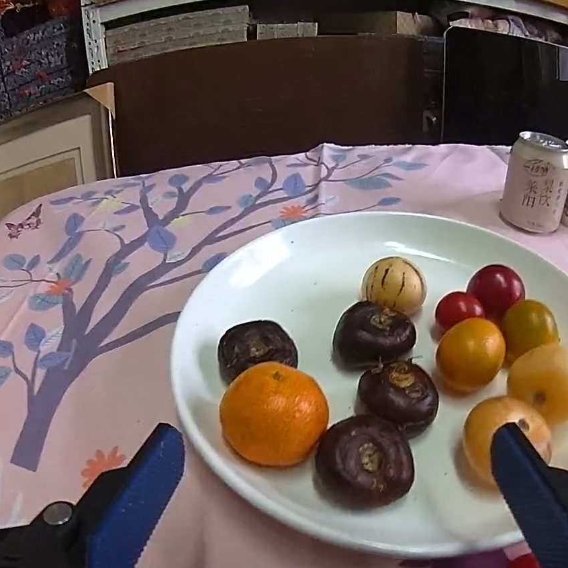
From the camera's view, does putting your hand on the left side of the pale striped fruit at pixel (392, 285) and pushing move the pale striped fruit at pixel (392, 285) toward the orange mandarin at pixel (274, 413)? Answer: no
If the orange mandarin at pixel (274, 413) should be pushed toward the pale striped fruit at pixel (392, 285), do the fingers go on its left or right side in the camera image? Answer: left
